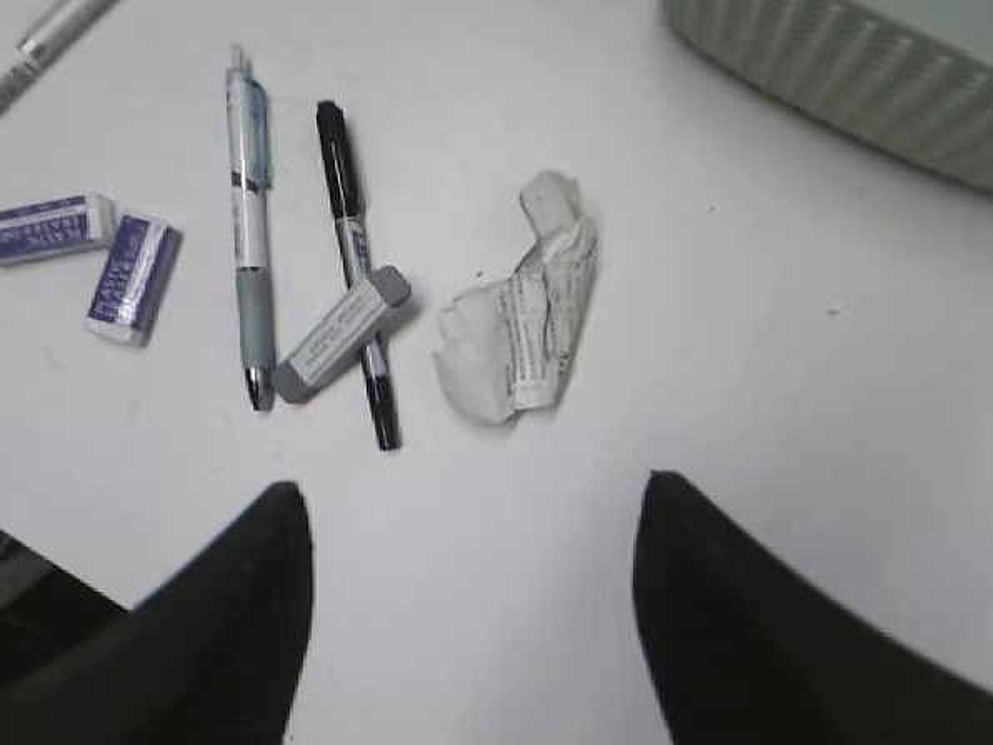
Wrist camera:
Along its own axes, the gripper should go toward the silver pen at (34, 54) by 171 mm to the left and 52 mm up.
In the pointing direction, the distance still to close between the jaws and the silver pen at (34, 54) is 256 mm.
